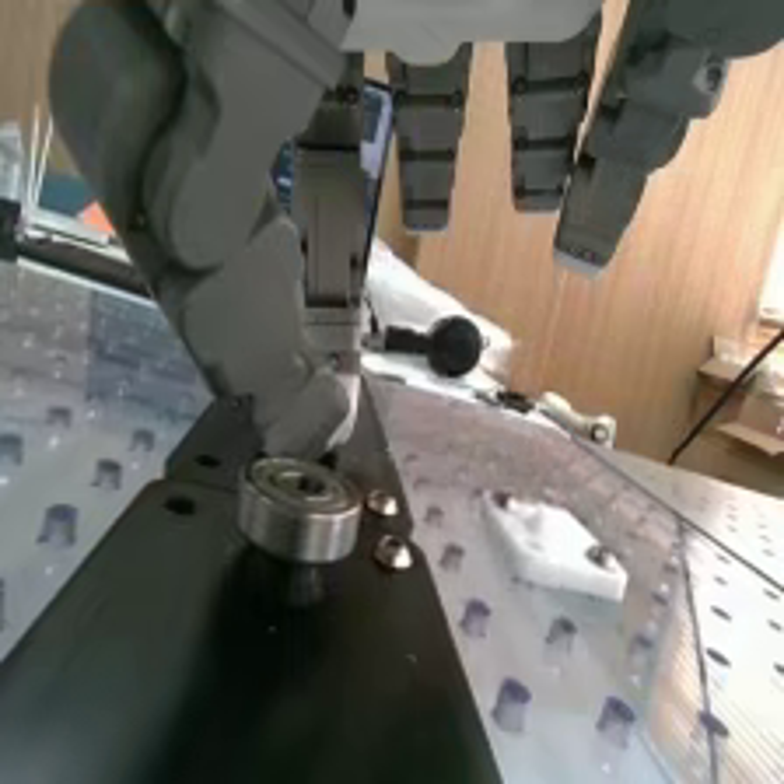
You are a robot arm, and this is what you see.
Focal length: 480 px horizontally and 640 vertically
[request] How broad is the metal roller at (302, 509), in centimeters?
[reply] about 2.2 cm
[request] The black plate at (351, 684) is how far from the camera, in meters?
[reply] about 0.076 m
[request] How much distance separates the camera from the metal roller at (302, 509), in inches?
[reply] about 3.4 in
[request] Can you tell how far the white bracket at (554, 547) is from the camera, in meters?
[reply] about 0.155 m
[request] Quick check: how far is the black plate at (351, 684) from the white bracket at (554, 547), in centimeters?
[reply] about 9.8 cm
